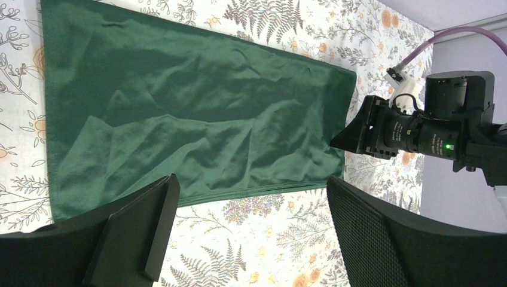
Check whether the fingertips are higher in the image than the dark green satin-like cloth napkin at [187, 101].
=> no
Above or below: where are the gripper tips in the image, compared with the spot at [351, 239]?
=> above
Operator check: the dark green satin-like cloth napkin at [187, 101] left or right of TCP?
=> left
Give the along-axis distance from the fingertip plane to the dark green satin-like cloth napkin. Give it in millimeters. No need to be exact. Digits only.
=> 184
